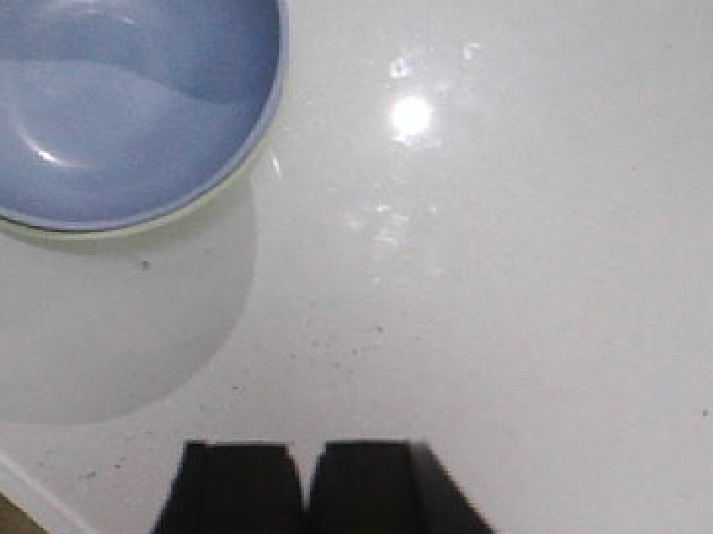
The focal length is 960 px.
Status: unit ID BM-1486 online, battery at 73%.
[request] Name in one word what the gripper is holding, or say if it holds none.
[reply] Nothing
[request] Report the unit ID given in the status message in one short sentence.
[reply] The unit ID is BM-1486.
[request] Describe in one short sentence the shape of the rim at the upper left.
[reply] The rim is round.
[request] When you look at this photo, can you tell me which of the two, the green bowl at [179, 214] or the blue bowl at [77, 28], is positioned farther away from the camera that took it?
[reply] blue bowl
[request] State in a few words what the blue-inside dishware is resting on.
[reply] A glossy white surface
